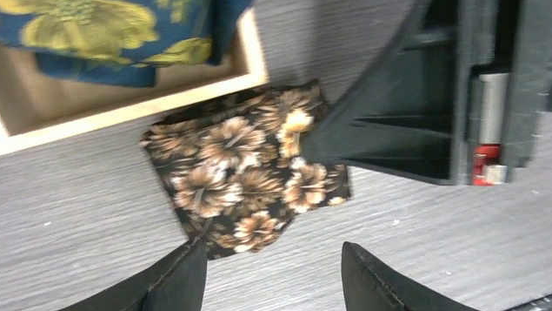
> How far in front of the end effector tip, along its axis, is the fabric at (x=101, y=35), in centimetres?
Roughly 4.6 centimetres ahead of the tips.
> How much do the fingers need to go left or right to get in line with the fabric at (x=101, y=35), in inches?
Just about 2.3 inches to the left.
